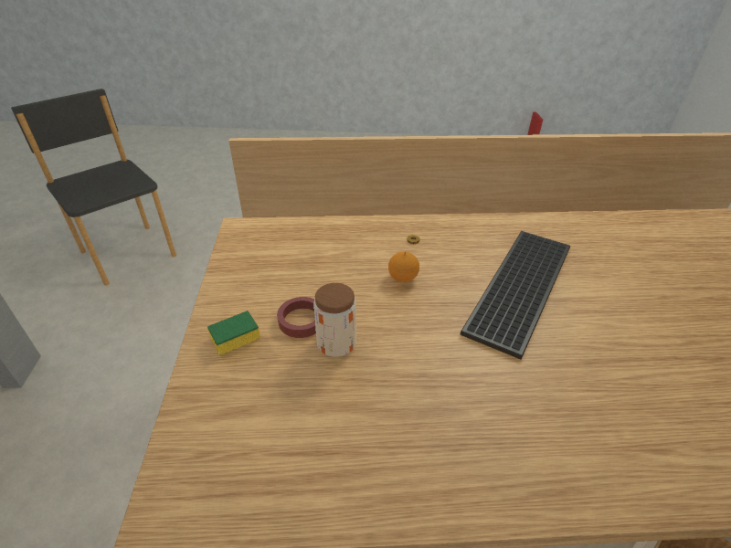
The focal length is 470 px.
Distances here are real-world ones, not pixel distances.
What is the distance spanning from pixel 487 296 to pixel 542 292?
0.13 metres

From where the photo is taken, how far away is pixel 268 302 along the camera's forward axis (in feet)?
3.45

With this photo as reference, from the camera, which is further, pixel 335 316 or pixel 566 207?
pixel 566 207

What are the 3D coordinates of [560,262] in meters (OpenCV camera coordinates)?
(0.480, -0.028, 1.155)

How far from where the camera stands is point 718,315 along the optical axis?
1.04m

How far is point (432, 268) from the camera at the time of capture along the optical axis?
115.5 cm

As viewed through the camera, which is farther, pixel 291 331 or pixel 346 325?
pixel 291 331

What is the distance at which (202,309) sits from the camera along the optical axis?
1034mm

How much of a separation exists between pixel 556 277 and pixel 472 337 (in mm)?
299

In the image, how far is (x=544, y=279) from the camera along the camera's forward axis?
1098 mm

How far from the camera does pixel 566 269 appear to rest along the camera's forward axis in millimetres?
1155

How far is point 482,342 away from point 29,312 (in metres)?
2.38

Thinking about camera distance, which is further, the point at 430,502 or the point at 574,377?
the point at 574,377

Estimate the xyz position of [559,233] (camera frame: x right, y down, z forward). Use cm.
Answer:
(52.9, -11.1, 127.8)

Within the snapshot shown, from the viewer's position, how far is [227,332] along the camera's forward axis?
932 millimetres

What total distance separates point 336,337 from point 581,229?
2.629 feet

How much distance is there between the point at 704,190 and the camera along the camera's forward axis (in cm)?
165.6
